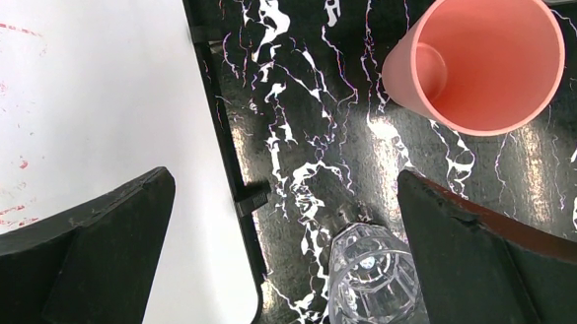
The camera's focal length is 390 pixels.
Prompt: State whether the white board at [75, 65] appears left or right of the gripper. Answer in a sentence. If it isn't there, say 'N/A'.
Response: Relative to my fingers, the white board at [75, 65] is on my left.

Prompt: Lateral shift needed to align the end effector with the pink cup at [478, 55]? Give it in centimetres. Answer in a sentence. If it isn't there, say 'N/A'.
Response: The lateral shift required before the jaws line up with the pink cup at [478, 55] is 14.2 cm right.

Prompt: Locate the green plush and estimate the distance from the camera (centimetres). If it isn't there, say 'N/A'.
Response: N/A

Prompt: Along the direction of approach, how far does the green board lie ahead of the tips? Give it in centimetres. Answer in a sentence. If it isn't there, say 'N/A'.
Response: N/A

